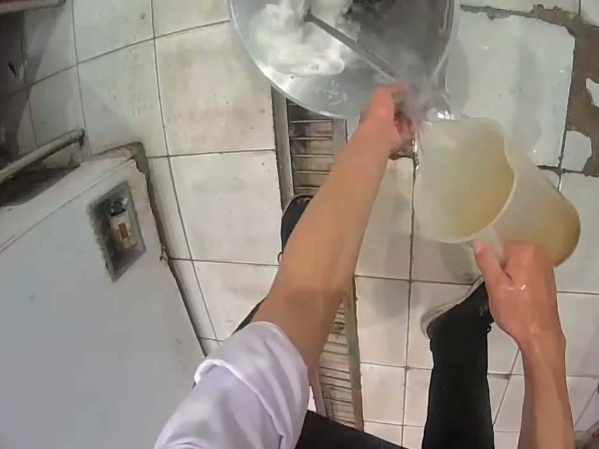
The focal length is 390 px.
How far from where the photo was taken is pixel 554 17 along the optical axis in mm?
520

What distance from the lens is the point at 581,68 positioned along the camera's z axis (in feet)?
1.767

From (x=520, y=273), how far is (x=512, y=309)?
35 millimetres

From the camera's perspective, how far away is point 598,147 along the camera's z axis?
0.589 meters

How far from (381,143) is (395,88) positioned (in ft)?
0.363

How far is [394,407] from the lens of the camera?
43.00 inches

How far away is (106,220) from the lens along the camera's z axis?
80.3 cm

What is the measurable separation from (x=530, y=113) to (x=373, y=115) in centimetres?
34.4

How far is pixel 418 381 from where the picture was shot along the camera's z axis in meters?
1.021

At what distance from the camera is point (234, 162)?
897 millimetres

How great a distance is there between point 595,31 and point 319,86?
54.4cm

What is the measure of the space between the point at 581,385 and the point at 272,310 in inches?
42.04

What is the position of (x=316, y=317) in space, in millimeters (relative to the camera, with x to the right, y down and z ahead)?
(15, 86, 353)

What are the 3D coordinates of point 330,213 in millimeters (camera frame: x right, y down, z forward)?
(32, -11, 404)

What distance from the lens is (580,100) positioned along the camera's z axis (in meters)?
0.568

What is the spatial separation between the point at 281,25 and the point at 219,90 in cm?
21.7

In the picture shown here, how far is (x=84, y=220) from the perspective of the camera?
2.402 feet

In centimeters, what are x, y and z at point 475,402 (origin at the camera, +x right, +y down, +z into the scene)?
(29.2, 30.7, 56.3)
